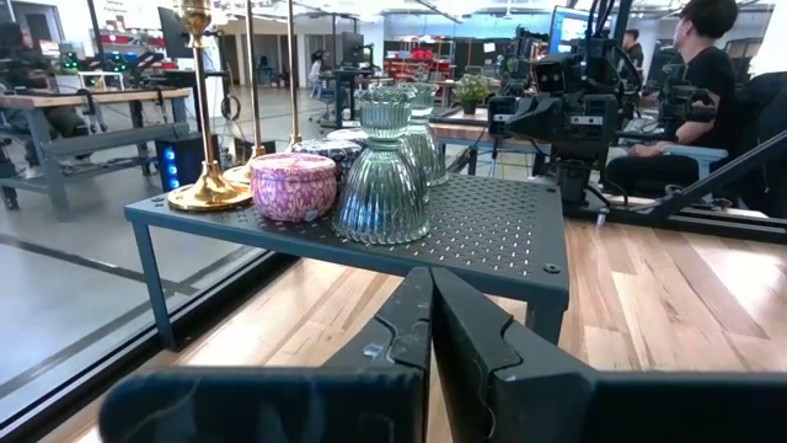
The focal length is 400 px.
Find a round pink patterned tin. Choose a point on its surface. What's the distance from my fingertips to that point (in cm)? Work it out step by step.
Where the fingertips would meet: pixel (433, 296), depth ≈ 11.0 cm
Round pink patterned tin: pixel (293, 177), depth ≈ 26.6 cm
Ahead = object depth − fingertip depth = 26.6 − 11.0 = 15.6 cm
Right of the fingertips ≈ -7.9 cm
Down from the fingertips ≈ -5.1 cm
Distance = √(ahead² + right² + down²) = √(15.6² + (-7.9)² + (-5.1)²) = 18.2 cm
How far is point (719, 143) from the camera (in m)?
1.475
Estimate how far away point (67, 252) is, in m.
2.123
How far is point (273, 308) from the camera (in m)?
0.419
